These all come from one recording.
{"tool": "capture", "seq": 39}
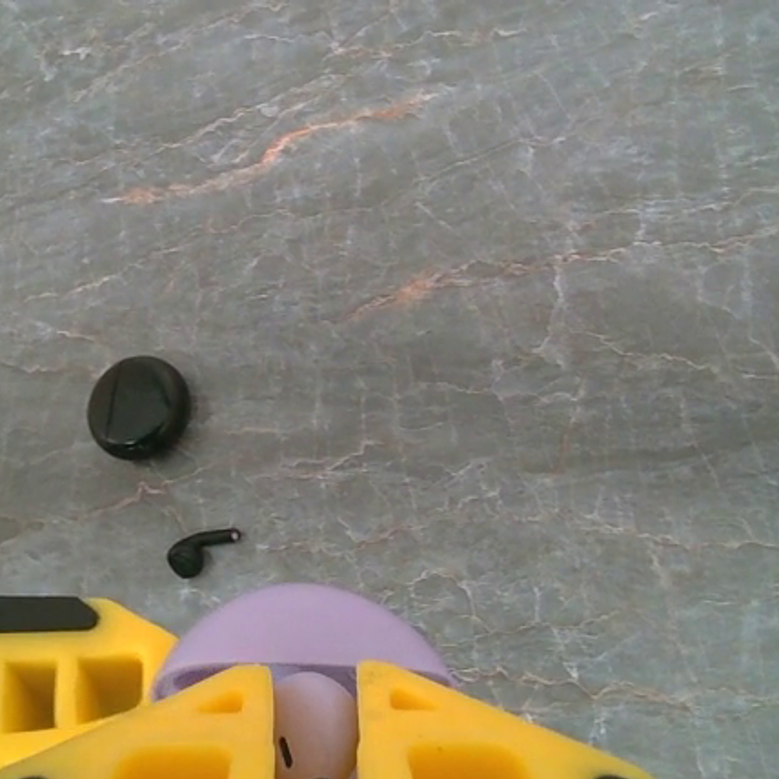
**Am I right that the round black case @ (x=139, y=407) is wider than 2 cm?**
yes

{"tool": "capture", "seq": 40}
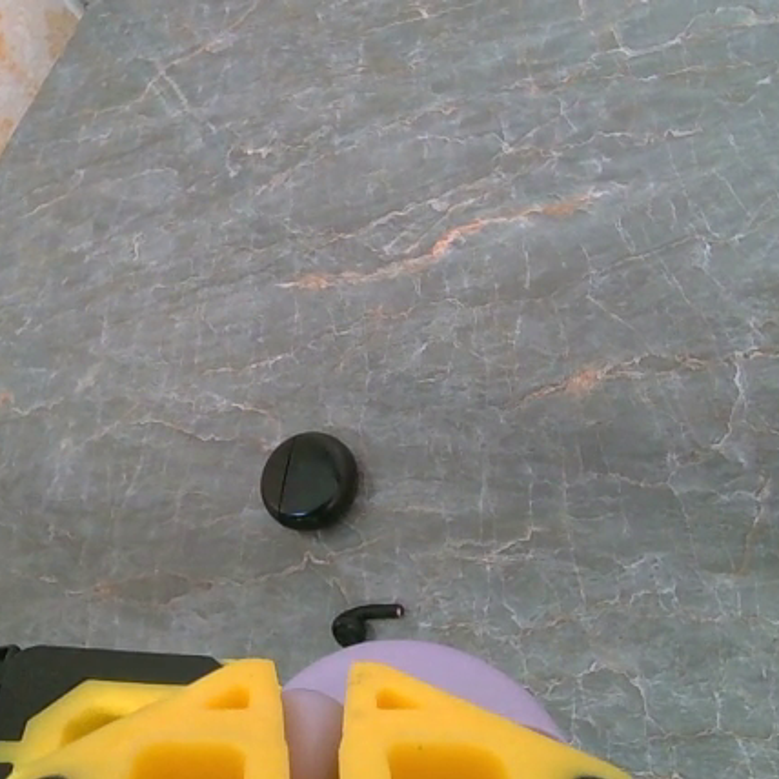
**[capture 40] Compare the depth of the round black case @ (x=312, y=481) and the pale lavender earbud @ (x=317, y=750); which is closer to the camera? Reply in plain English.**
Should be the pale lavender earbud.

